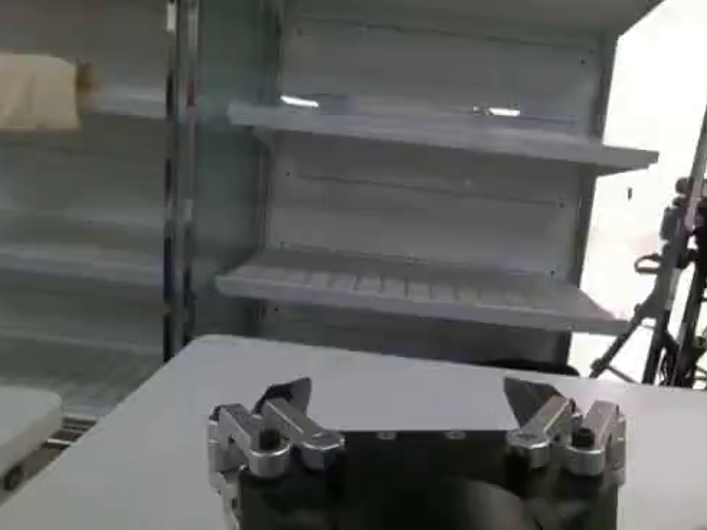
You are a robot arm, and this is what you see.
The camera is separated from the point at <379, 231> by 1.38 metres.
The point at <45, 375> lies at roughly 1.34 metres from the camera.
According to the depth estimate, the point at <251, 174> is 1.27 metres from the camera.
